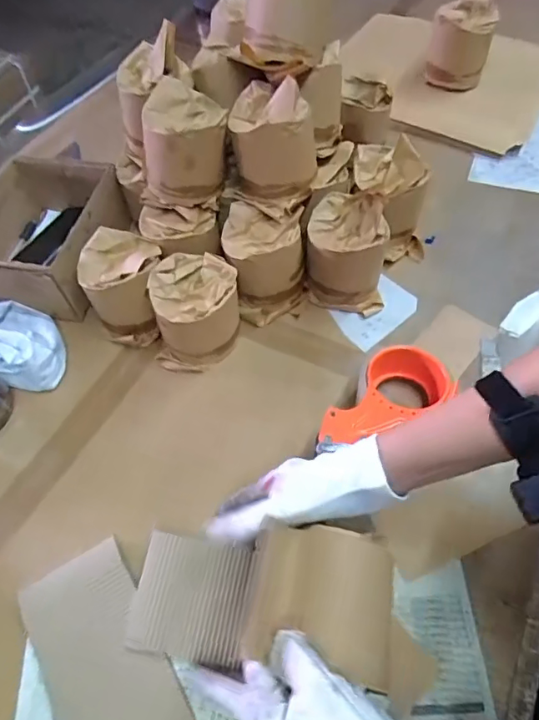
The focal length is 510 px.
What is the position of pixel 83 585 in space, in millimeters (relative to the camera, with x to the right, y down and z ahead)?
(-170, 207, 469)

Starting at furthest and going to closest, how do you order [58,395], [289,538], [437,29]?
1. [437,29]
2. [58,395]
3. [289,538]

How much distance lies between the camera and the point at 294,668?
32.2cm

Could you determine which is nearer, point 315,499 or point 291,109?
point 315,499

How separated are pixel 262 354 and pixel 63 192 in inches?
15.74

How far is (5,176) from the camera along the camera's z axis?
695 millimetres

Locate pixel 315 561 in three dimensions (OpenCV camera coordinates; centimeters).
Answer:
(3.4, 15.0, 37.9)

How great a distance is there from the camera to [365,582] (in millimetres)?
376

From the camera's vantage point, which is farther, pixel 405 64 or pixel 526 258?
pixel 405 64

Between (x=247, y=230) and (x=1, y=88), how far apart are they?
1.711 meters

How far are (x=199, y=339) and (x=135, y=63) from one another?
0.370 m

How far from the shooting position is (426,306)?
649 millimetres

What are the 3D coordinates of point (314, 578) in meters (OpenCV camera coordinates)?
(0.033, 0.160, 0.374)

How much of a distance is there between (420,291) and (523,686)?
431 millimetres

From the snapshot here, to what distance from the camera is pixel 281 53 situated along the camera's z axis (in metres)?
0.569

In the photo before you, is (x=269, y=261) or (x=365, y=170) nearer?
(x=269, y=261)

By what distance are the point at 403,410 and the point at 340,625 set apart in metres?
0.202

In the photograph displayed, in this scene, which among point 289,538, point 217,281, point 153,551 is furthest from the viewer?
point 217,281

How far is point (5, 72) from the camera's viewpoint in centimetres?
178.2

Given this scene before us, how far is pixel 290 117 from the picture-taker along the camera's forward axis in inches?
22.74

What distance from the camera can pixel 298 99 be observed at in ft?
1.856

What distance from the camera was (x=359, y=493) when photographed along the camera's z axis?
0.379 m

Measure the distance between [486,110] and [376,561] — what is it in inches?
32.09
